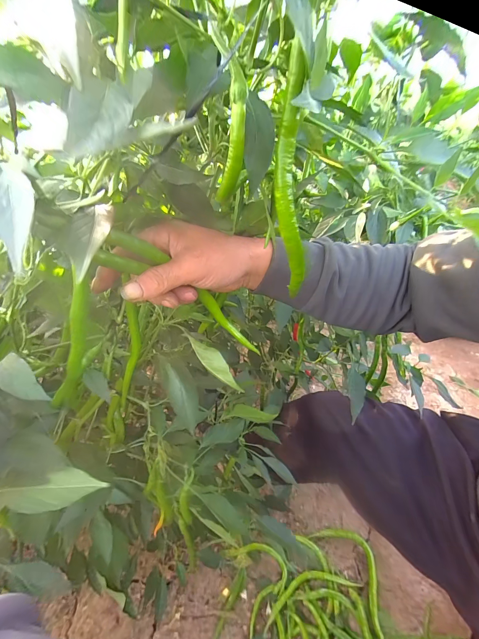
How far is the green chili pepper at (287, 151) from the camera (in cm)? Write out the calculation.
Opposite edges: (292, 40), (292, 297)
Real span ≈ 16.1 cm
Span in the image = 297 - 40 = 257 px
Focal length ≈ 280 px
Distance = focal length * real span / span in the image = 280 * 16.1 / 257 = 17.5 cm
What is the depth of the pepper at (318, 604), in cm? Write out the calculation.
Opposite edges: (264, 629), (370, 629)
Real span ≈ 23.3 cm
Span in the image = 370 - 264 = 106 px
Distance = focal length * real span / span in the image = 280 * 23.3 / 106 = 61.5 cm
